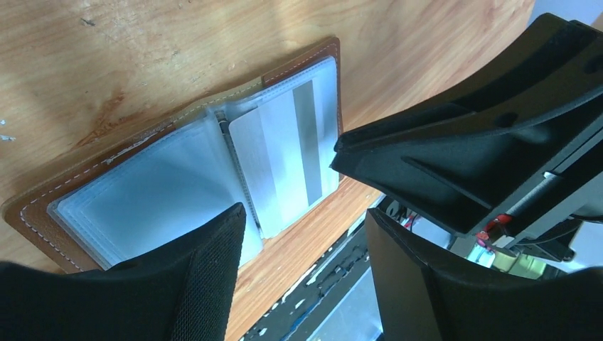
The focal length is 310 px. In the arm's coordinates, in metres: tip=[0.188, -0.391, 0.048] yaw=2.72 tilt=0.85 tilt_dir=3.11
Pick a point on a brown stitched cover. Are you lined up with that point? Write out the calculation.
Brown stitched cover: at (25, 216)
Spot straight below the gripper: (267, 186)
Offset right in the picture ≈ -0.092 m
Offset up in the picture ≈ 0.029 m, after correcting for the viewing angle (in raw pixels, the point is below the landing spot)
Picture right, in the arm's axes = (cos(yaw), sin(yaw)) = (cos(2.72), sin(2.72)) = (-0.912, 0.409)
Picture up, in the arm's axes = (-sin(yaw), cos(yaw)) = (-0.409, -0.912)
Move = offset right × picture right + offset up × picture up = -0.092 × (-0.912, 0.409) + 0.029 × (-0.409, -0.912) = (0.072, -0.064) m
New position = tip + move = (0.188, -0.391) + (0.072, -0.064) = (0.260, -0.455) m
Distance to move = √(0.072² + (-0.064)²) = 0.096 m
Lined up (within 0.02 m)? 0.096 ≥ 0.02, so no
